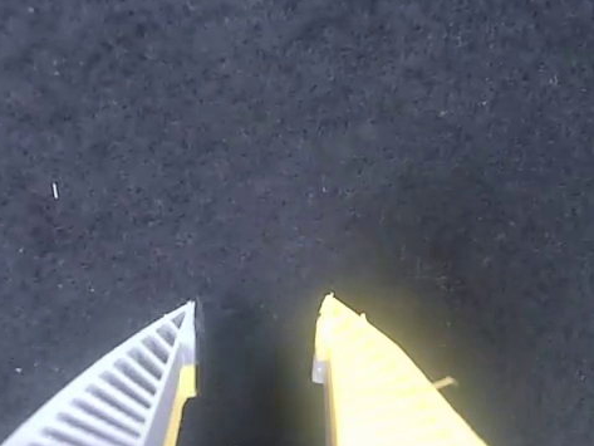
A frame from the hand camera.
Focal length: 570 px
Please report the distance between the lens and the spot at (150, 163). 13.2 centimetres
What depth would a depth sensor at the camera report for the spot at (38, 88)? 12.5 centimetres
Let me know the depth of the spot at (381, 194). 14.8 centimetres
Identify the one closer to the camera: the spot at (354, 357) or the spot at (339, 148). the spot at (354, 357)
